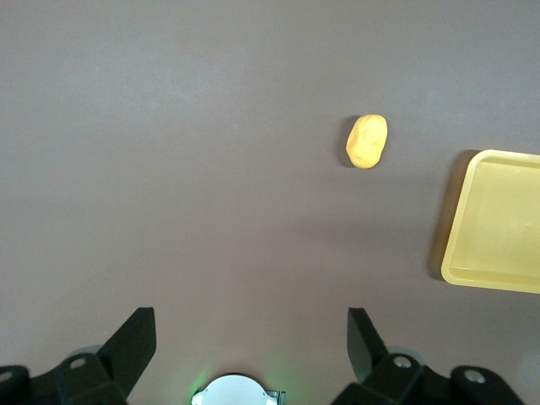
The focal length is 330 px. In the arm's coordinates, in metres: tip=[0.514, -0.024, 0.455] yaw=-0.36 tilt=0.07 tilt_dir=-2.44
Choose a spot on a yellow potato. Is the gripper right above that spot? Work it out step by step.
Yellow potato: at (366, 141)
Spot straight below the gripper: (275, 203)
Gap right in the image ≈ 0.156 m
Gap up in the image ≈ 0.109 m
Image right, in the arm's axes = (cos(yaw), sin(yaw)) = (cos(-0.36), sin(-0.36)) = (0.936, -0.352)
Image up, in the arm's axes = (-sin(yaw), cos(yaw)) = (0.352, 0.936)
Move = gap right · image right + gap up · image up = 0.156 · (0.936, -0.352) + 0.109 · (0.352, 0.936) = (0.184, 0.047) m
Goal = tip + move = (0.514, -0.024) + (0.184, 0.047) = (0.698, 0.023) m
Length of the move = √(0.184² + 0.047²) = 0.190 m
Lined up (within 0.02 m)? 0.190 ≥ 0.02, so no
